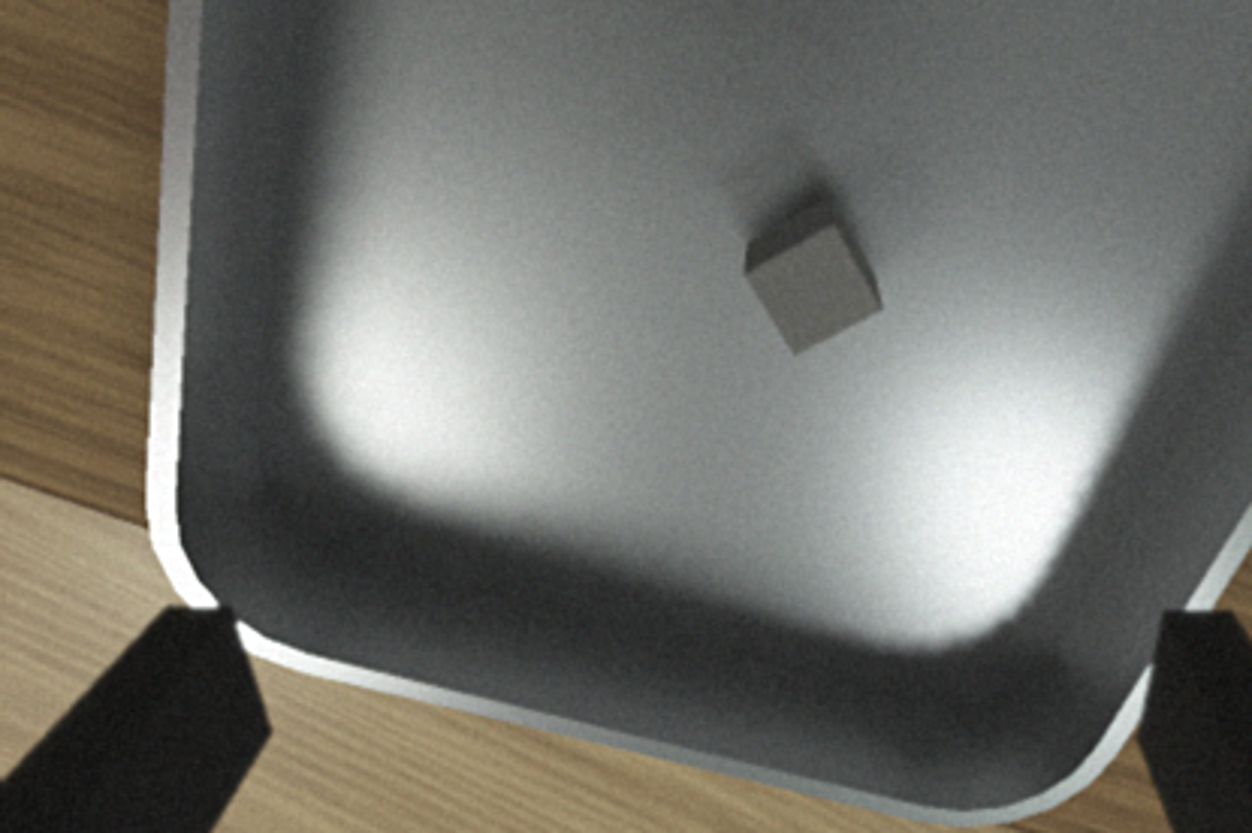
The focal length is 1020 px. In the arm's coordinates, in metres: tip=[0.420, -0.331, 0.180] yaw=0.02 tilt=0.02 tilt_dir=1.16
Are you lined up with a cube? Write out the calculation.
Cube: at (813, 276)
Where the gripper would land: (751, 204)
Gap right in the image ≈ 0.015 m
Gap up in the image ≈ -0.010 m
Image right, in the arm's axes = (cos(yaw), sin(yaw)) = (cos(0.02), sin(0.02)) = (1.000, 0.020)
Image up, in the arm's axes = (-sin(yaw), cos(yaw)) = (-0.020, 1.000)
Move = gap right × image right + gap up × image up = 0.015 × (1.000, 0.020) + (-0.010) × (-0.020, 1.000) = (0.015, -0.010) m
Goal = tip + move = (0.420, -0.331) + (0.015, -0.010) = (0.435, -0.341) m
Length of the move = √(0.015² + (-0.010)²) = 0.018 m
Lined up (within 0.02 m)? 0.018 < 0.02, so yes
